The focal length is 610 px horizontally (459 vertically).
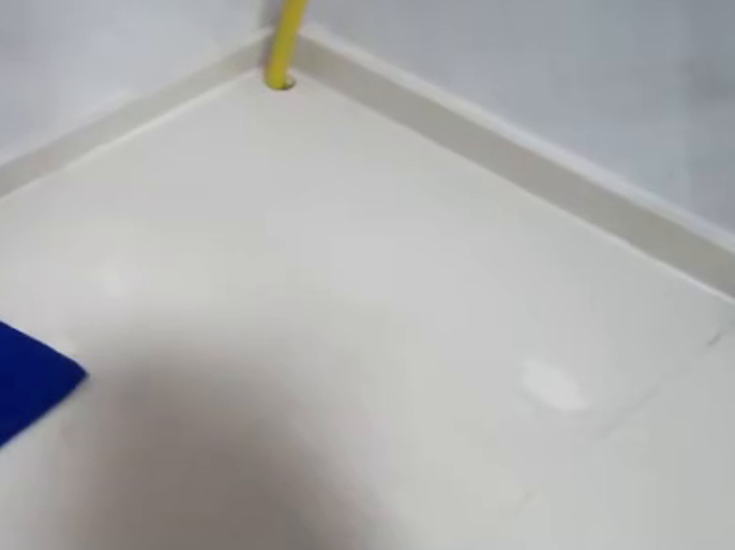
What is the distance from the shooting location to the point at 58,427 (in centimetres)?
41.0

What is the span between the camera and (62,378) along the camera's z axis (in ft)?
1.465

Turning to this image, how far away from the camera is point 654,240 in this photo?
2.223 feet

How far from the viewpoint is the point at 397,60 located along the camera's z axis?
0.684 m

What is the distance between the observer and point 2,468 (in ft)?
1.241

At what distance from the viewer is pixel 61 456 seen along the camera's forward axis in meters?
0.394

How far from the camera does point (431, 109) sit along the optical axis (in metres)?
0.704
